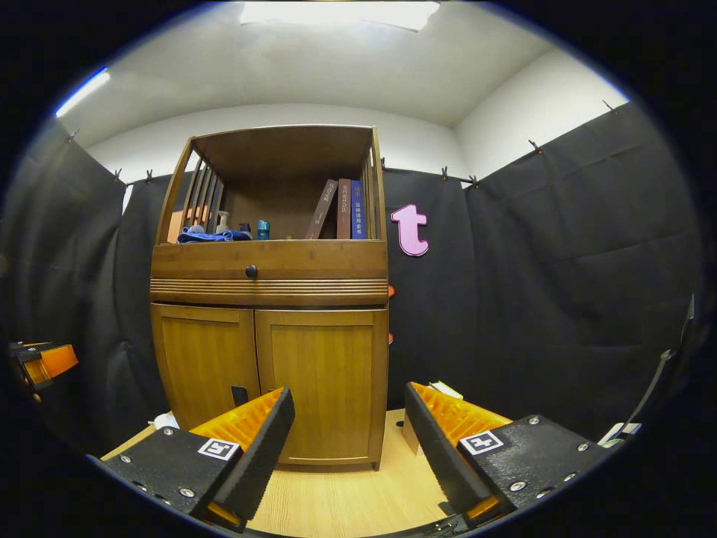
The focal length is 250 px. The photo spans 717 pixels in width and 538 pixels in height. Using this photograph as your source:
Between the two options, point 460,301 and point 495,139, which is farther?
point 495,139

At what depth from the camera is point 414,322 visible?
1.090 metres

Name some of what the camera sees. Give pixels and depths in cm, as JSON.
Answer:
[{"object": "blue cloth", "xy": [205, 236], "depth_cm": 52.4}]

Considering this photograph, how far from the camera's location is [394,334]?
3.483ft

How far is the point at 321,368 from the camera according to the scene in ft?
1.538

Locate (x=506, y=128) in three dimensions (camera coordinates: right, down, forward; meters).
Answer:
(1.309, -1.393, 1.424)

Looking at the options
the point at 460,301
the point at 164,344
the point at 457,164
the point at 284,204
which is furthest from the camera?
the point at 457,164

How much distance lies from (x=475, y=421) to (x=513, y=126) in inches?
90.12

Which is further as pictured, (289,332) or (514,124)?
(514,124)

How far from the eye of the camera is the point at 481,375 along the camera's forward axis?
1.039 meters

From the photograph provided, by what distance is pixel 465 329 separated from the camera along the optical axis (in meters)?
1.118

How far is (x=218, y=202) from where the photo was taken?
32.68 inches

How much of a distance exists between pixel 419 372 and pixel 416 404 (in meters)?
1.073

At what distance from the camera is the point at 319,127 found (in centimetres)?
63.4

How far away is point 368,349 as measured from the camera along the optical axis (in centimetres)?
48.7

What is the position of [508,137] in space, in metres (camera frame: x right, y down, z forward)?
(1.289, -1.268, 1.422)

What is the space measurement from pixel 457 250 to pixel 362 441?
1107 millimetres

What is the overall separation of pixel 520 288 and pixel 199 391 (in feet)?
4.271
